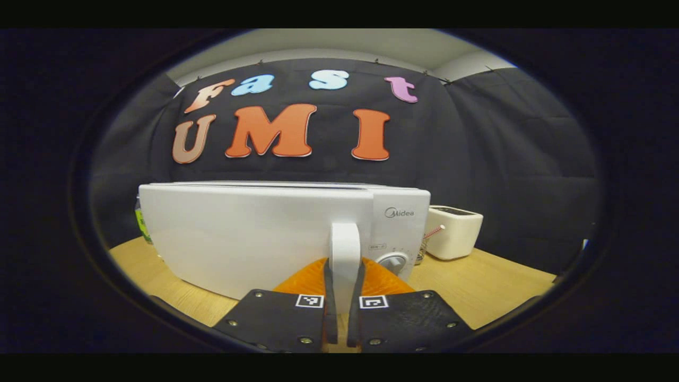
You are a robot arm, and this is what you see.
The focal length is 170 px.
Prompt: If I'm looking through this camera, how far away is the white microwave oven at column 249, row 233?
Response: about 5.0 inches

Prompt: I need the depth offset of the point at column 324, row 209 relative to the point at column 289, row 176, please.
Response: about -17.2 inches

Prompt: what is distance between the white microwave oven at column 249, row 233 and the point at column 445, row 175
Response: about 26.6 inches

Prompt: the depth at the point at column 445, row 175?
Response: about 22.5 inches

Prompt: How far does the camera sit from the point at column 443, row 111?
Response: about 22.8 inches

